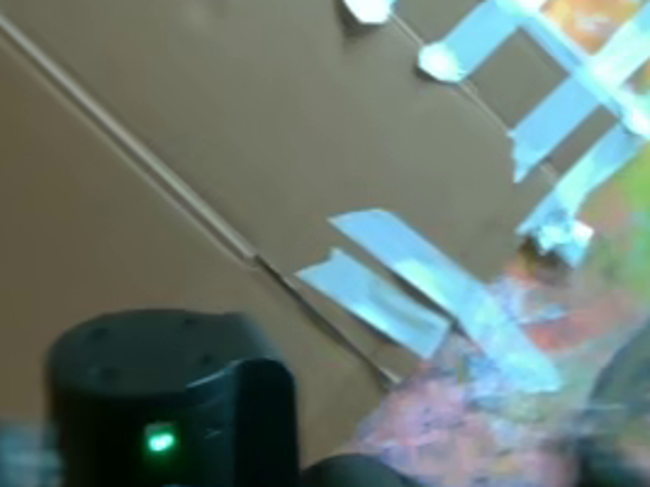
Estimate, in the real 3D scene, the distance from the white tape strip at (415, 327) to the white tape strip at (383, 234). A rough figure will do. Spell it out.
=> Eleven centimetres
